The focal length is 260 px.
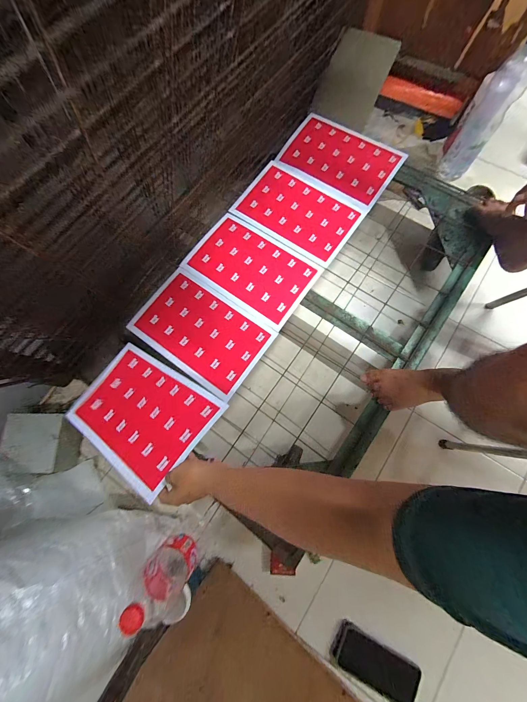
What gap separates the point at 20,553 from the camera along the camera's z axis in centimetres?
49.3

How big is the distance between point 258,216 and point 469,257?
566mm

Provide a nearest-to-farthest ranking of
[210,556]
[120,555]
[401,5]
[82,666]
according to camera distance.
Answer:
[82,666], [120,555], [210,556], [401,5]

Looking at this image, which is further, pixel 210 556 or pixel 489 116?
pixel 489 116

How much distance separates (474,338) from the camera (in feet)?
2.485

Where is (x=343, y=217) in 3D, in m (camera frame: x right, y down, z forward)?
(0.222, -0.372, 0.736)

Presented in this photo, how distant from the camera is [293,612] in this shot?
1.996 feet

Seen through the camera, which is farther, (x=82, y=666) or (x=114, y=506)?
(x=114, y=506)

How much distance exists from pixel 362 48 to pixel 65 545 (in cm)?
160.4

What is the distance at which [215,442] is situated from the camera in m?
0.694

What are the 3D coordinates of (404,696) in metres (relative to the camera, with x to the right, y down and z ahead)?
(0.292, 0.717, 0.549)

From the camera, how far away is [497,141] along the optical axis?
3.371 feet

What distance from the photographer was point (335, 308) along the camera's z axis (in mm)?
657

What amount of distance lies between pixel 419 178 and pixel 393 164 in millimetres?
84

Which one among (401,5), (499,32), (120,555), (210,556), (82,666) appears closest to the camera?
(82,666)

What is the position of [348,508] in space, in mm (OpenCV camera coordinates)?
(83, 153, 257)

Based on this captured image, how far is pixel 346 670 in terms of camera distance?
0.571 metres

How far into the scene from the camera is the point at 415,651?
1.915 feet

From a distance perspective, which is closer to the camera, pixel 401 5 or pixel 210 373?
pixel 210 373

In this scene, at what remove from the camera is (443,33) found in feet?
2.700

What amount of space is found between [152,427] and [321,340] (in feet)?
1.634

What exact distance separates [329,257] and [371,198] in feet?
0.740

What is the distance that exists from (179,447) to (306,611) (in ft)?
1.675
